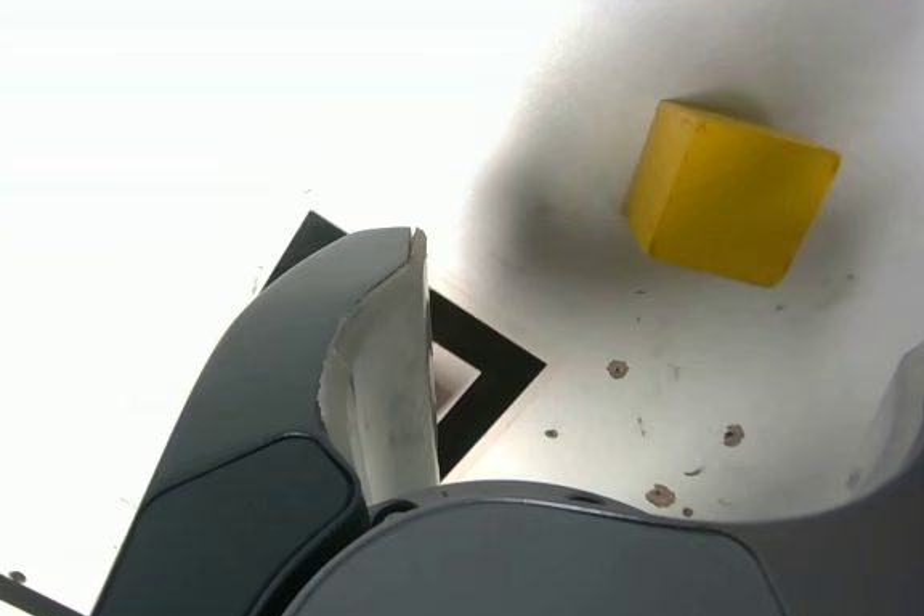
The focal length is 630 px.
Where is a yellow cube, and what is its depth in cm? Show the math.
Location: (729, 191)
Edges: (638, 168), (808, 225)
Size in pixels = √((808 - 638)² + (225 - 168)²) = 179 px
Actual size ≈ 5.1 cm
Distance = focal length · actual size / size in pixels = 630 · 5.1 / 179 = 17.9 cm
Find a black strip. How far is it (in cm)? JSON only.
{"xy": [12, 592], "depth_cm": 33.0}
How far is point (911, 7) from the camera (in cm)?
18.1
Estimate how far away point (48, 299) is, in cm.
25.3
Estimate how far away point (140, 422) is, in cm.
27.3
